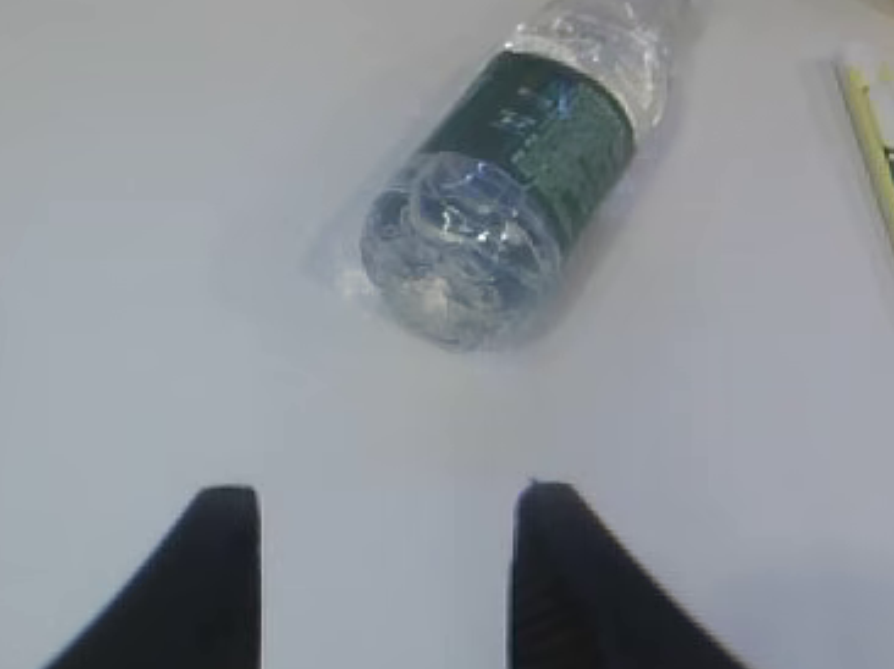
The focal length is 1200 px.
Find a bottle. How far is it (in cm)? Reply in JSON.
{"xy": [472, 233], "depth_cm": 35.5}
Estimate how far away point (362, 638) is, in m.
0.335
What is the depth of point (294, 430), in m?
0.374
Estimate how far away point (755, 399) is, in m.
0.379
